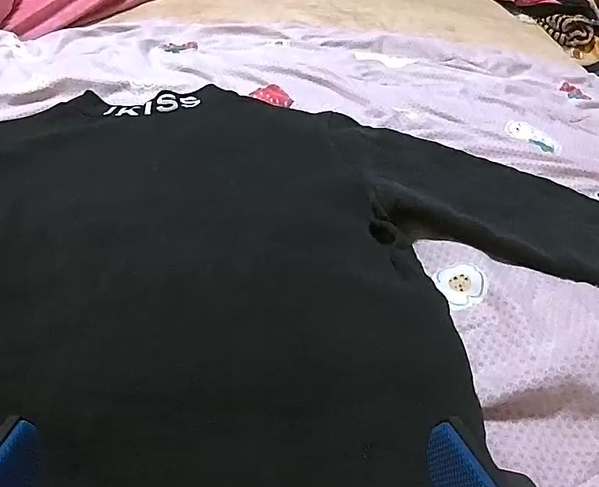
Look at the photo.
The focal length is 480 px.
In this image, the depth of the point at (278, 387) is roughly 8 in.
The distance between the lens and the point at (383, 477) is 7 in.
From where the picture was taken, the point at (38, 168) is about 13 in away.
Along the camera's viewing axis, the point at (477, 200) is 13 in out.
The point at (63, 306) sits 9 in from the camera.
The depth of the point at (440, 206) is 12 in.
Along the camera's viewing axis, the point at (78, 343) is 8 in out.
